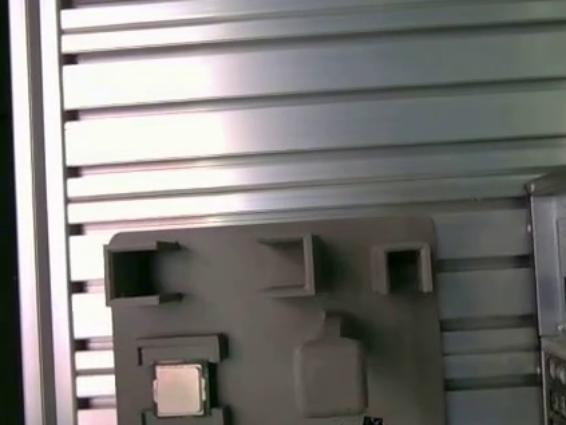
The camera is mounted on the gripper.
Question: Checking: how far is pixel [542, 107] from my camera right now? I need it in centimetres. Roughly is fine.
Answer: 35 centimetres

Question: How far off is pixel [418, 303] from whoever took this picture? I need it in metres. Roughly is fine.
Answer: 0.34 metres

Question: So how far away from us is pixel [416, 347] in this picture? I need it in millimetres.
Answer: 340 millimetres

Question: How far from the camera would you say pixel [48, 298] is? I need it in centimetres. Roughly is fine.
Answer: 38 centimetres

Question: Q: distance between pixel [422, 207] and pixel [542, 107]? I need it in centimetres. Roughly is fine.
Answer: 11 centimetres

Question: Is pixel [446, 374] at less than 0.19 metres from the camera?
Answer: nope

